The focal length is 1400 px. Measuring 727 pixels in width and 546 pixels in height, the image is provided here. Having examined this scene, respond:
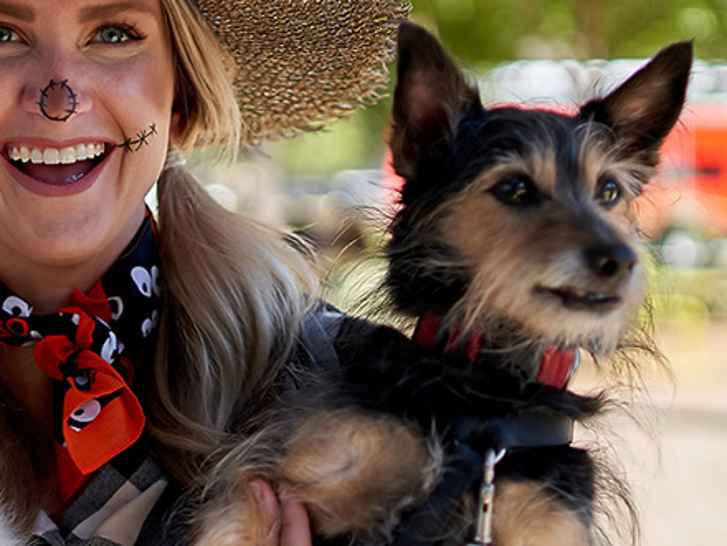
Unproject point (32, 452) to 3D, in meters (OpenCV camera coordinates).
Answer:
(-0.58, 0.31, 2.40)

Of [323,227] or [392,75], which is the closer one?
[392,75]

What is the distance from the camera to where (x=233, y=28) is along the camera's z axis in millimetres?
2719

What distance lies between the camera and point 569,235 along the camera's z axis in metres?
2.27

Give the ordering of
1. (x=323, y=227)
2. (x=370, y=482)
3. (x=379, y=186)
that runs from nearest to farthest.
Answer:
(x=370, y=482), (x=379, y=186), (x=323, y=227)

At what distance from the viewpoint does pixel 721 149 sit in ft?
119

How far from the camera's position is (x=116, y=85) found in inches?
90.5

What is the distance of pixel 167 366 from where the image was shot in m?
2.41

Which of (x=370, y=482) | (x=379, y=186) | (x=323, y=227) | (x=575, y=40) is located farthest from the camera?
(x=575, y=40)

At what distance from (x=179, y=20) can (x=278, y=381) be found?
658 mm

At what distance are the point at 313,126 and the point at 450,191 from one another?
2.35 ft

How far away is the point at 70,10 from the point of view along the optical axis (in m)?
2.32

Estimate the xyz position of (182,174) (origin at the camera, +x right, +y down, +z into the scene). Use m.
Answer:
(-0.35, -0.19, 2.67)

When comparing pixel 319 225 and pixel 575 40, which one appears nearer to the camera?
pixel 319 225

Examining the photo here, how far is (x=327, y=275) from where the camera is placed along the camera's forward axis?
9.02 ft

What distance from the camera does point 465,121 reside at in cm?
247

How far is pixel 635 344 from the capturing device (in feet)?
8.24

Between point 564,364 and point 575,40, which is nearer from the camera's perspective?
point 564,364

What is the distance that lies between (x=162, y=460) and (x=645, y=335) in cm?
89

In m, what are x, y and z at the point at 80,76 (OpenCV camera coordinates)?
(-0.46, -0.32, 2.27)

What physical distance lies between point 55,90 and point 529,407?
91cm

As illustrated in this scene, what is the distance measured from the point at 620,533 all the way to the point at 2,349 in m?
1.16

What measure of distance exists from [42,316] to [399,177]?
0.68 m
